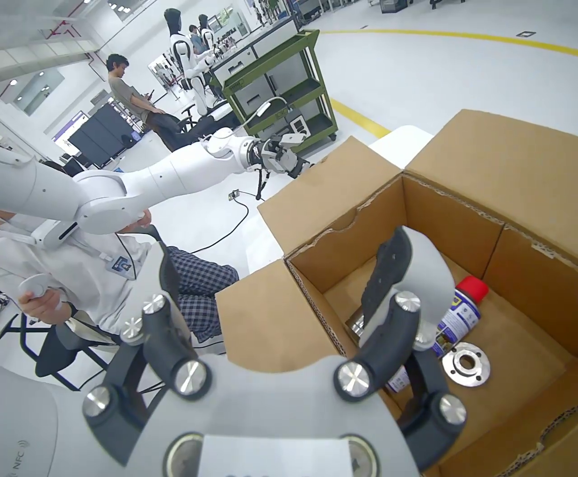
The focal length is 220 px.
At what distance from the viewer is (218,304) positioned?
32.6 centimetres

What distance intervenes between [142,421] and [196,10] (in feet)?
21.538

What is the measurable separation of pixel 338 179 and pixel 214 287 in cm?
67.9

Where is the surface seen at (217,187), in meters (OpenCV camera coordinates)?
(-0.674, -0.481, 2.293)

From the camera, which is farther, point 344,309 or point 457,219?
point 344,309

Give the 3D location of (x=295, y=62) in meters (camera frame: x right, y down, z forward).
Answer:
(0.113, -1.268, 1.541)

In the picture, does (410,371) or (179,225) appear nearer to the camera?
(410,371)

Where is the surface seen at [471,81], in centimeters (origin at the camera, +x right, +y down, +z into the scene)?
(158.3, -125.5, 159.9)

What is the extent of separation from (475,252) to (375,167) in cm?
19.3

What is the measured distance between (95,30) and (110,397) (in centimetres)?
730.4

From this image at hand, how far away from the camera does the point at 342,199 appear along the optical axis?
35.0 centimetres

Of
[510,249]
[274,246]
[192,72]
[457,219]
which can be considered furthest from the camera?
[192,72]

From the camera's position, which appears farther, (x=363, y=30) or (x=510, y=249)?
(x=363, y=30)

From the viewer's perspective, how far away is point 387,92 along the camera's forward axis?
1964 mm

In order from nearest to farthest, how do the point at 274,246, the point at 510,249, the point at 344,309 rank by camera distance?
the point at 510,249 → the point at 344,309 → the point at 274,246

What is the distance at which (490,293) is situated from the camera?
0.304m

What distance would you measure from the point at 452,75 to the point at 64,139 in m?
6.522

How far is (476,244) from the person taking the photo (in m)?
0.281

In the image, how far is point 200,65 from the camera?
7.683ft

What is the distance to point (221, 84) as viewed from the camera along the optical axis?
1.622 metres

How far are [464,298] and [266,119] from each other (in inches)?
66.29

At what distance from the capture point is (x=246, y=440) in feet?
0.157

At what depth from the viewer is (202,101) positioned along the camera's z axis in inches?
106.68
